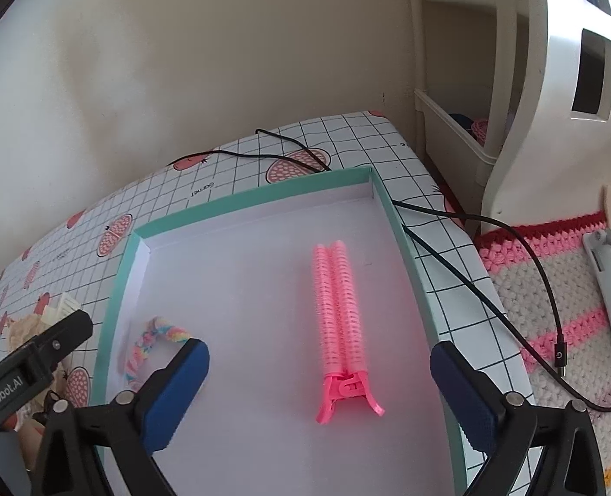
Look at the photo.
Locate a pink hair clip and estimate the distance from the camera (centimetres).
(338,322), 13.6 cm
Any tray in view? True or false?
True
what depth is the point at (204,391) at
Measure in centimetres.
14.5 cm
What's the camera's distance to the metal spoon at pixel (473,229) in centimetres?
I can't tell, because I don't see any metal spoon.
